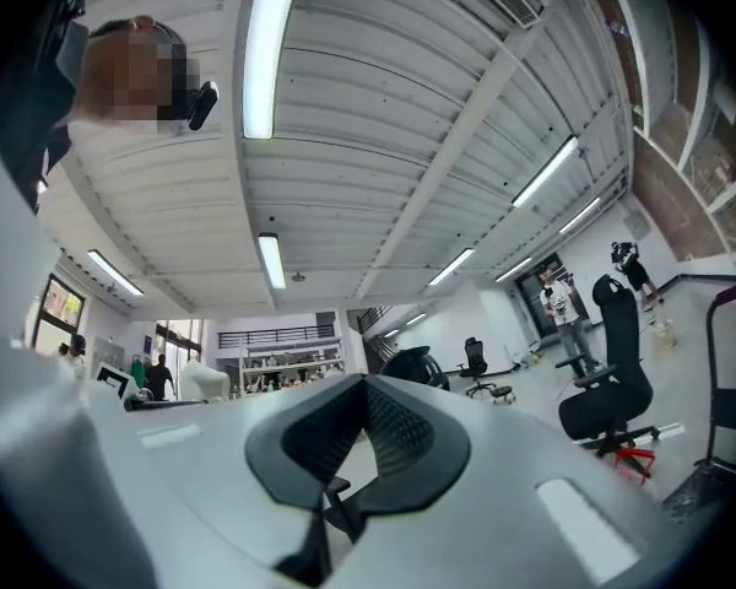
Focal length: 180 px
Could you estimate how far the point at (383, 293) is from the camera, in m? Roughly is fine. Around 4.67 meters
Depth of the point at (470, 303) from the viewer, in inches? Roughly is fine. Around 185 inches
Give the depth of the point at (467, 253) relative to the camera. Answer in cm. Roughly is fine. Around 275 centimeters
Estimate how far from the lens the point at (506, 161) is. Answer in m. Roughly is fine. Around 1.63 meters
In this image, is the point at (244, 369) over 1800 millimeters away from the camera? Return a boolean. True
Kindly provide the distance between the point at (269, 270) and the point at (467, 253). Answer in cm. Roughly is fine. Around 298 centimeters
